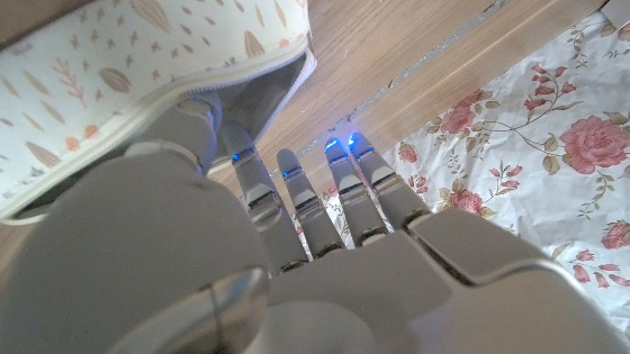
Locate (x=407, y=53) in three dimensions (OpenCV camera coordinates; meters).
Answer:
(0.094, -0.113, 0.254)

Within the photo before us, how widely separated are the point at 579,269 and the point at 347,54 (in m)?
0.472

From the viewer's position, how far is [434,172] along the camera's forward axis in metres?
0.492

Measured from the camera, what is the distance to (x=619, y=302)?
345mm

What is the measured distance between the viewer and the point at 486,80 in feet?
1.488

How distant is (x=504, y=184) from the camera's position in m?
0.428

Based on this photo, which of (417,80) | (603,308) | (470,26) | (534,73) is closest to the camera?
(470,26)

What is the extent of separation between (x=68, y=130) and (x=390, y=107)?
327 millimetres

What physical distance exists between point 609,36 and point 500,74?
0.518 ft

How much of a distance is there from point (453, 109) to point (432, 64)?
235 mm

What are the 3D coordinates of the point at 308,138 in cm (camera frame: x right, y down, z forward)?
(-0.6, -4.2, 31.3)

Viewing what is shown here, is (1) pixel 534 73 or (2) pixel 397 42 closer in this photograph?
(2) pixel 397 42

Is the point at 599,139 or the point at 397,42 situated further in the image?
the point at 599,139

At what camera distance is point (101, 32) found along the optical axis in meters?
0.112

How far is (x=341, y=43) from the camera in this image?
0.197 metres

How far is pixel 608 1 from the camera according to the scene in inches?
15.80

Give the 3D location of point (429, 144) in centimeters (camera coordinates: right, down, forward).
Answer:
(23.4, -6.0, 50.6)

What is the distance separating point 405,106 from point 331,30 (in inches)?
9.03

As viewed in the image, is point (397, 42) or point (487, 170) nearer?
point (397, 42)

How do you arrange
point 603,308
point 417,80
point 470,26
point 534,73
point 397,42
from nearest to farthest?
point 397,42 → point 470,26 → point 417,80 → point 603,308 → point 534,73

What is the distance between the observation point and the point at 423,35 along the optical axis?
0.240 metres

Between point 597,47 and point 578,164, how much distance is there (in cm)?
19.4

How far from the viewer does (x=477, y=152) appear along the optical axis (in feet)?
1.491
